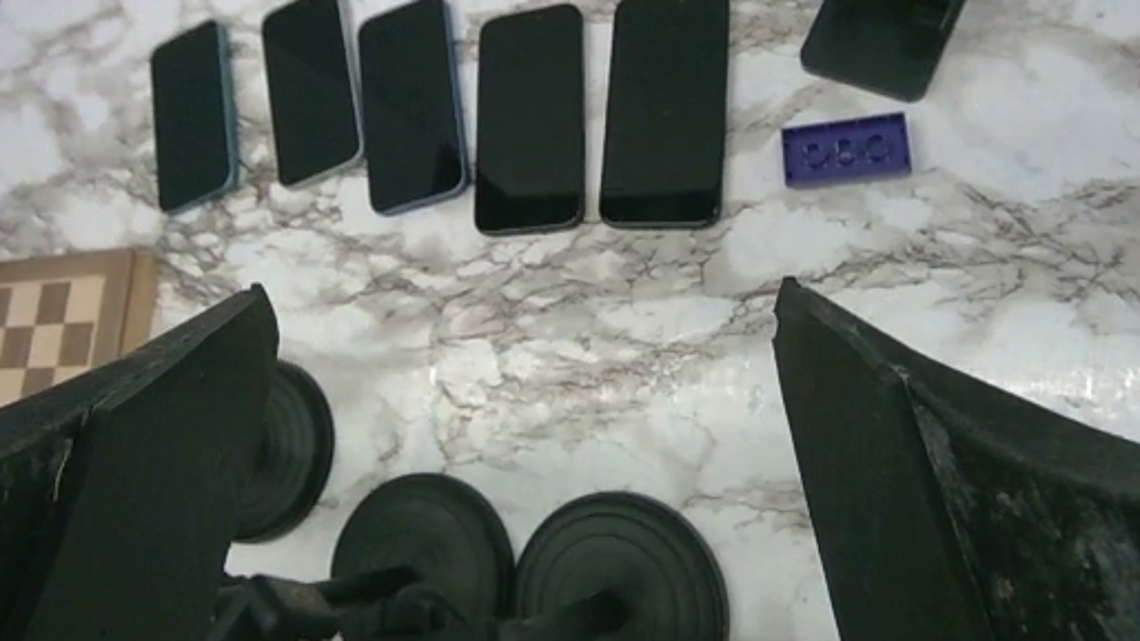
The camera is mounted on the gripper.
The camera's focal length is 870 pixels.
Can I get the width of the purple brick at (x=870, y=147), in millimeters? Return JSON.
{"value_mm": 32}
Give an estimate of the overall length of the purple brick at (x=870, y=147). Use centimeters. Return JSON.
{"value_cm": 6.4}
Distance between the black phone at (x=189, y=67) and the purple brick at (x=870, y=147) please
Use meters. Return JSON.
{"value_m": 0.502}
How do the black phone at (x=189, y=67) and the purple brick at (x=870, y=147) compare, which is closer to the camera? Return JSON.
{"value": "purple brick"}
